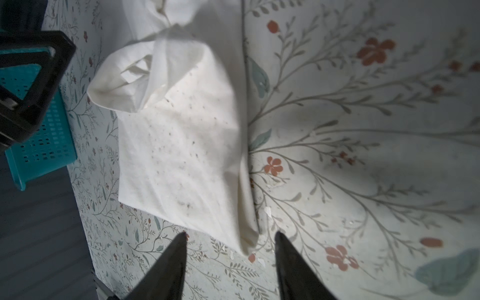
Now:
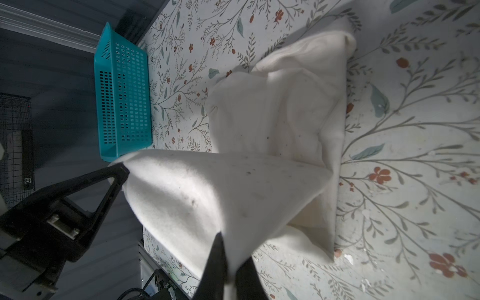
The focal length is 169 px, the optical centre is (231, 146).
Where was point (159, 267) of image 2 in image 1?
[113, 294]
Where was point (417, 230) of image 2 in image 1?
[312, 223]
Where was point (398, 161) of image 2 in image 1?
[286, 147]
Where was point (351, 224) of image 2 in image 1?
[258, 225]
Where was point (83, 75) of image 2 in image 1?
out of view
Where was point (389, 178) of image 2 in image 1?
[281, 169]
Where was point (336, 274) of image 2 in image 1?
[254, 281]
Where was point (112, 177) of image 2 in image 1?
moved
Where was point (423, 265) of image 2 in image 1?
[322, 261]
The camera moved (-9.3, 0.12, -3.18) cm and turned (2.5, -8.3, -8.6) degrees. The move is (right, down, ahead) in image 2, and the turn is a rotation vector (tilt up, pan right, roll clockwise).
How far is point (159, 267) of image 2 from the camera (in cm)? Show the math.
Match in image 1: (113, 294)
Lens distortion: small, but non-square pixels can throw off triangulation
Depth ≈ 55.9 cm
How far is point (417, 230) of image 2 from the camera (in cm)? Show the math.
Match in image 1: (312, 223)
Lens distortion: small, but non-square pixels can throw off triangulation
Depth ≈ 14.6 cm
